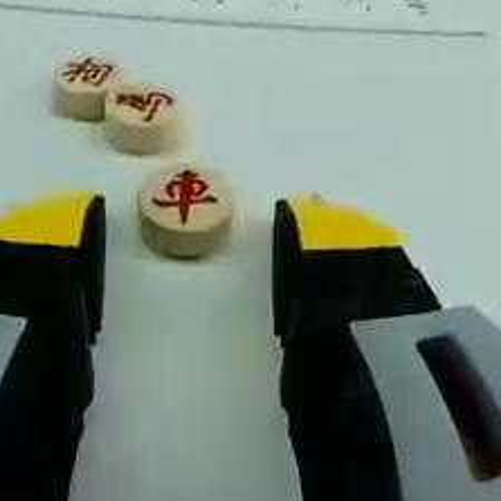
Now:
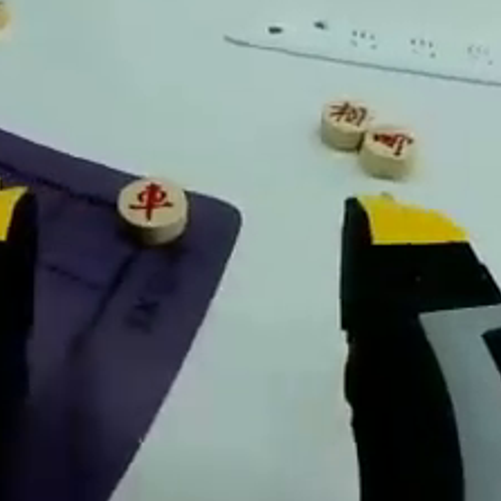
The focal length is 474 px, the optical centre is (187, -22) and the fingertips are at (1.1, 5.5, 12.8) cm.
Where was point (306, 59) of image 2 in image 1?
[55, 15]
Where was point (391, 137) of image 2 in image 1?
[142, 98]
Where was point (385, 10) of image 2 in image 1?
out of view
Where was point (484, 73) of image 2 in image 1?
[287, 17]
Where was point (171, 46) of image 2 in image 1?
out of view
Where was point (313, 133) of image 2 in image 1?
[43, 100]
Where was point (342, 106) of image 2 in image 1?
[81, 64]
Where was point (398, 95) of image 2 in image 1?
[163, 48]
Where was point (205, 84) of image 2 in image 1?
out of view
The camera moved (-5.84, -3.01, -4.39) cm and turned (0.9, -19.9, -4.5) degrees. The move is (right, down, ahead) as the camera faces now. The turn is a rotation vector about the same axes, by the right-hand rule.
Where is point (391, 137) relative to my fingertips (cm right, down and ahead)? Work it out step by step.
Match in image 1: (142, 98)
Lens distortion: too large to triangulate
Estimated depth ≈ 19.6 cm
Right of the camera ≈ 9.4 cm
Down from the camera ≈ 7.4 cm
Offset = (right, down, depth) - fingertips = (9.4, 7.4, 19.6) - (1.1, 5.5, 12.8) = (8.3, 1.9, 6.8) cm
Between the fingers? no
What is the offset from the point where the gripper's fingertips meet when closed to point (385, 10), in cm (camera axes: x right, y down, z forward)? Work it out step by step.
Match in image 1: out of view, so can't triangulate
Estimated depth ≈ 35.0 cm
Right of the camera ≈ 15.5 cm
Down from the camera ≈ 2.5 cm
Offset = (right, down, depth) - fingertips = (15.5, 2.5, 35.0) - (1.1, 5.5, 12.8) = (14.4, -3.0, 22.2) cm
Between the fingers? no
